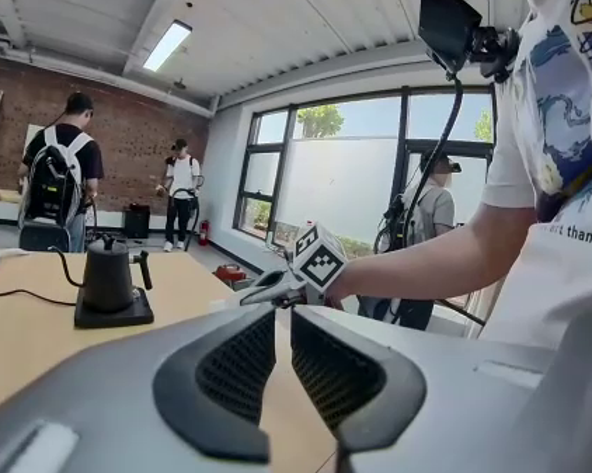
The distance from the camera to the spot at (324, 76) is 2.1 metres.
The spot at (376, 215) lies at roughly 2.3 metres from the camera.
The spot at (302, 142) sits 2.8 metres from the camera.
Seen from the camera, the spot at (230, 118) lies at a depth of 3.4 metres.
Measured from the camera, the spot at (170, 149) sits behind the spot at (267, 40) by 1.6 metres.
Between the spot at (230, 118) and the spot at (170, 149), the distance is 1.3 metres.
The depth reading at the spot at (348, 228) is 2.5 metres.
